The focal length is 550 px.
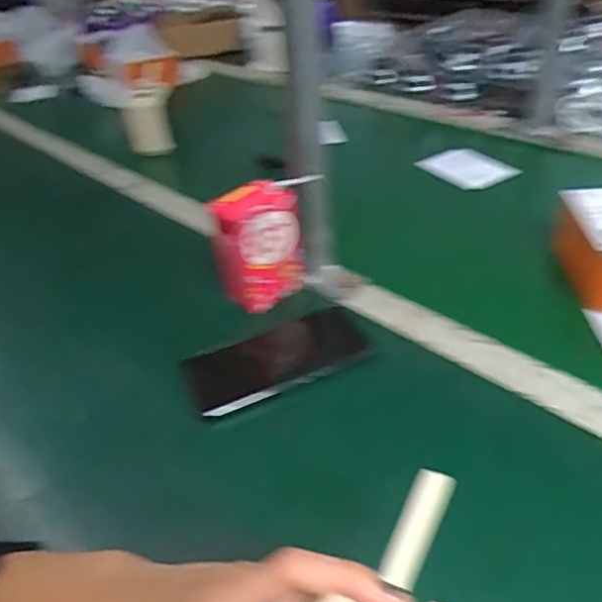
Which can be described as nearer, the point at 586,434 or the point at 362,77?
the point at 586,434

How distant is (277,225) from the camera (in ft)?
1.629

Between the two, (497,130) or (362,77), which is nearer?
(497,130)

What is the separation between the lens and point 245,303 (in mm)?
535

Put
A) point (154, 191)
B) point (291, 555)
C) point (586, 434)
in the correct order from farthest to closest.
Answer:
point (154, 191) → point (586, 434) → point (291, 555)

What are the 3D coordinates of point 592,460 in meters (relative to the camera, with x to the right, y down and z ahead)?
(0.200, 0.110, 0.379)

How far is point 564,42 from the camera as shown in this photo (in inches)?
36.83

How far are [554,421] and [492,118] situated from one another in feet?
1.906

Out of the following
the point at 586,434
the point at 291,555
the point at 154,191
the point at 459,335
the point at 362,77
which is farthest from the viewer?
the point at 362,77

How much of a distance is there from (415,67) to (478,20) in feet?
1.461

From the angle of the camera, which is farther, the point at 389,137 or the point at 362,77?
the point at 362,77

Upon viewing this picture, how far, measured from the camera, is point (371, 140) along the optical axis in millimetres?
848

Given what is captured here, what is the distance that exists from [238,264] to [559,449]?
299 mm

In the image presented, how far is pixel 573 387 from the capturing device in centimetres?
42.2

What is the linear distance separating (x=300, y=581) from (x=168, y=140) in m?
1.059

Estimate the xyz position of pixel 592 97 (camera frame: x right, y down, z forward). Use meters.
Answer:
(0.427, -0.298, 0.808)

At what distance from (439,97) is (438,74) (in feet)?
0.230

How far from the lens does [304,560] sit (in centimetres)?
23.2

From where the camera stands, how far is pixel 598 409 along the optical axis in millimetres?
406

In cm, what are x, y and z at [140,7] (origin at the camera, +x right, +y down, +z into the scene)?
(-50.0, -91.1, 170.7)

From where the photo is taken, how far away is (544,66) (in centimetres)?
84.1

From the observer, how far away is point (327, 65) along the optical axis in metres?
1.117

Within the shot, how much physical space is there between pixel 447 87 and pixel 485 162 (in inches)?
10.69
